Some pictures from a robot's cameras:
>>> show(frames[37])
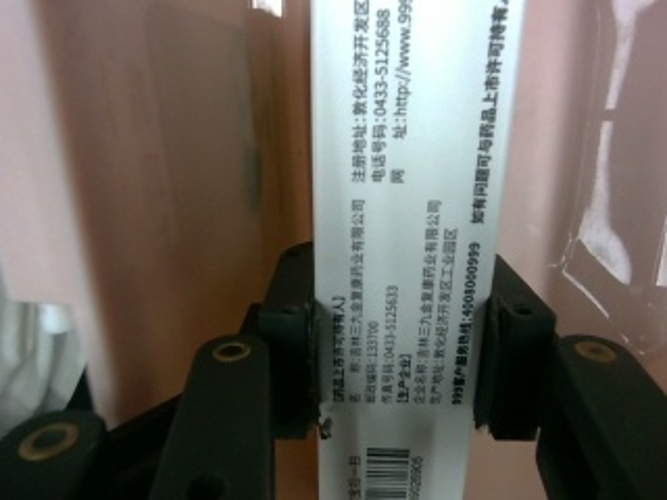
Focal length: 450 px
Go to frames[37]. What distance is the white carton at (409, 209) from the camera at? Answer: Roughly 7.3 cm from the viewpoint.
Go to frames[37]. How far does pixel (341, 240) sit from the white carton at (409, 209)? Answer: Close to 1.2 cm.
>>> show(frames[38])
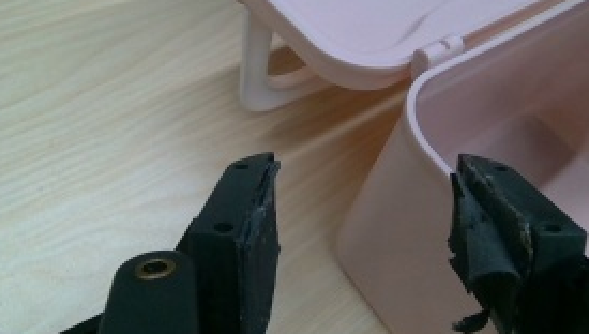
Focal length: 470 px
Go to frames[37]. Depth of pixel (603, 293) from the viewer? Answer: Somewhere near 17.1 cm.
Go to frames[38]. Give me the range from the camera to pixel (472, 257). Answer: 8.5 cm.
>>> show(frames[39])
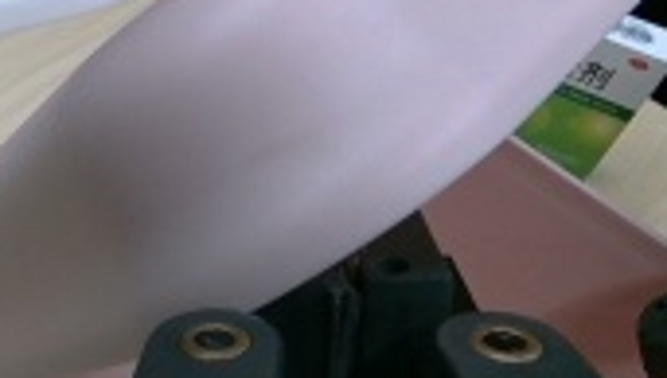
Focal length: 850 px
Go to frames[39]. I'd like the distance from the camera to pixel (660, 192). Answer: Estimated at 52.0 cm.
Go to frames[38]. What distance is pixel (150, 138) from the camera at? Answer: Maybe 28.0 cm.
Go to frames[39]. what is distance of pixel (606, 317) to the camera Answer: Pixel (606, 317) sits about 31.4 cm away.
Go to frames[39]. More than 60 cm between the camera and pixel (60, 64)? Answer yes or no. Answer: No.
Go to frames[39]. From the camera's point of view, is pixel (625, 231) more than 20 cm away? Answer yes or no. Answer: Yes.
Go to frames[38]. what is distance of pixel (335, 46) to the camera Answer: 18.1 cm.
